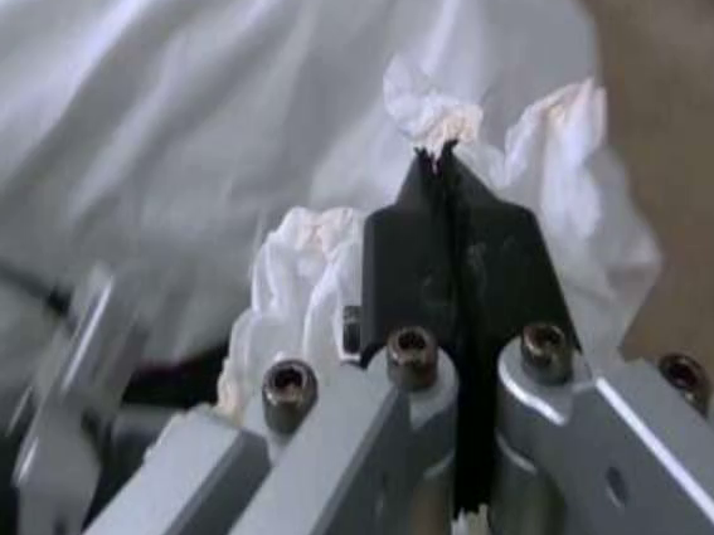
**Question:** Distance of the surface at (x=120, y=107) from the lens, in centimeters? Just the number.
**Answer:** 34.9

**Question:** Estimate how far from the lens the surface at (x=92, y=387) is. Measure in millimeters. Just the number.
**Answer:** 277

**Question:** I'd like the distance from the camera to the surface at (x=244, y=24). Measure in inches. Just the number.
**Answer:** 14.0

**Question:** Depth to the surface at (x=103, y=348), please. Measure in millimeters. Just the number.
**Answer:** 279

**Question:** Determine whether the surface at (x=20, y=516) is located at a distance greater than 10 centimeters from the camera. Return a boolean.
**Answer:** True

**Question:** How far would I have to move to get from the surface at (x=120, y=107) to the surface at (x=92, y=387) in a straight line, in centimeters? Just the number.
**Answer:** 13.1

